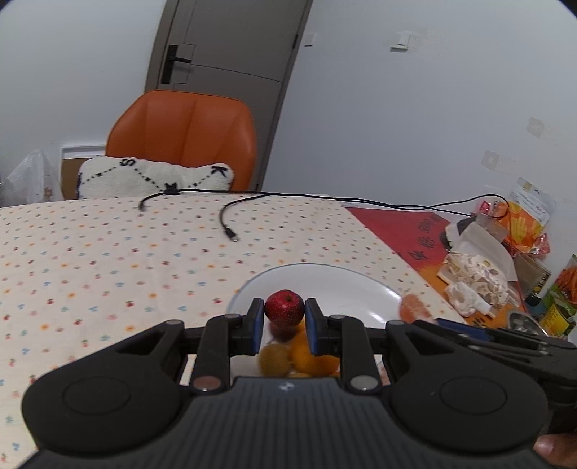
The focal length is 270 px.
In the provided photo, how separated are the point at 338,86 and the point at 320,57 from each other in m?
0.289

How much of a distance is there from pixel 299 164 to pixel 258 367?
4.810ft

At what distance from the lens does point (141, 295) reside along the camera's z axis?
0.773ft

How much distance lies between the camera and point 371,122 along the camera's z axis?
106.8 cm

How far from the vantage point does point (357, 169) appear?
46.17 inches

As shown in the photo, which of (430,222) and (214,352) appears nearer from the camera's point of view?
(214,352)

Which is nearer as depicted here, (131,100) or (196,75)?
(131,100)

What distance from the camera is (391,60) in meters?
0.907

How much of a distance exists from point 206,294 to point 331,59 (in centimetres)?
146.3

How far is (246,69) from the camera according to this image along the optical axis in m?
1.400

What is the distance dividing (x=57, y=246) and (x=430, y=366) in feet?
1.232

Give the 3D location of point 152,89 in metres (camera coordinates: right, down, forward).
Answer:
(-0.763, -0.863, 1.205)

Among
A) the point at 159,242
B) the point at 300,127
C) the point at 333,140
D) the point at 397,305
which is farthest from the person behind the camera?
the point at 300,127

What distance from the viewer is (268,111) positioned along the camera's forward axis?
5.377 feet

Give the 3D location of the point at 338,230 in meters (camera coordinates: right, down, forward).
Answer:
(0.093, -0.020, 0.478)

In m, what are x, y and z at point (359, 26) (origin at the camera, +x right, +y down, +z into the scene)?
(0.369, -1.102, 1.012)

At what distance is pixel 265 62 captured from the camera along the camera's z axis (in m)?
1.428

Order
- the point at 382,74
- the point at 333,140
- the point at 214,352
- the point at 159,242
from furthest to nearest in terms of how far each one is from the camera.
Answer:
the point at 333,140, the point at 382,74, the point at 159,242, the point at 214,352

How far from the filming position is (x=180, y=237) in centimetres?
33.7

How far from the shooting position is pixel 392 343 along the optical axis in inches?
3.41

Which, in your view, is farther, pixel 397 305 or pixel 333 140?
pixel 333 140

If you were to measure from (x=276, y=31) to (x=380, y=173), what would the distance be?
1168 millimetres

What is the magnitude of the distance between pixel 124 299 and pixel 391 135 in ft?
3.559
